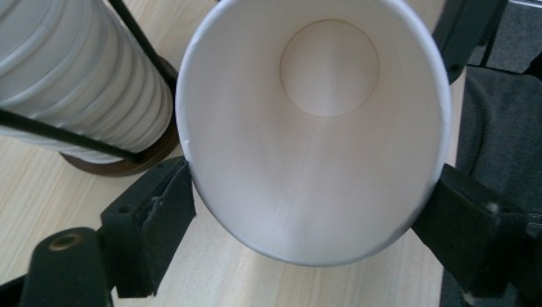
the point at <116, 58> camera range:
14 cm
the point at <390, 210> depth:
9 cm
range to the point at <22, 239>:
20 cm
